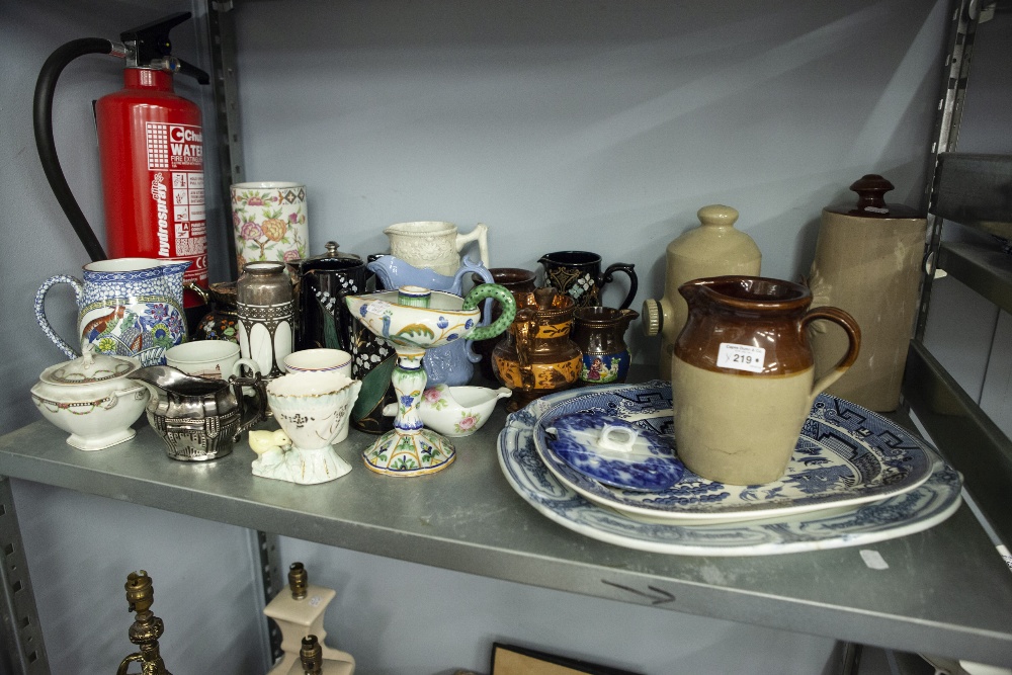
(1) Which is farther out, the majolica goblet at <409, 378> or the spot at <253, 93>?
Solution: The spot at <253, 93>.
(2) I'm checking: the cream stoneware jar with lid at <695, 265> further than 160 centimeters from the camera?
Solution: No.
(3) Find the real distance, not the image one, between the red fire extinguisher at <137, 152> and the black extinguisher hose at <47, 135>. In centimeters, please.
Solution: 11.6 centimeters.
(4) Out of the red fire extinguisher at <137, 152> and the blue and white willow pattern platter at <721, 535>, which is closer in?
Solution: The blue and white willow pattern platter.
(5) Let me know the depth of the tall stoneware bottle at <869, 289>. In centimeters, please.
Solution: 109.9 centimeters.
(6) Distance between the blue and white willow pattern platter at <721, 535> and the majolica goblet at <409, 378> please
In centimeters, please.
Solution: 38.6 centimeters.
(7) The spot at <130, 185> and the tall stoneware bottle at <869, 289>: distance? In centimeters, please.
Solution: 97.7 centimeters.
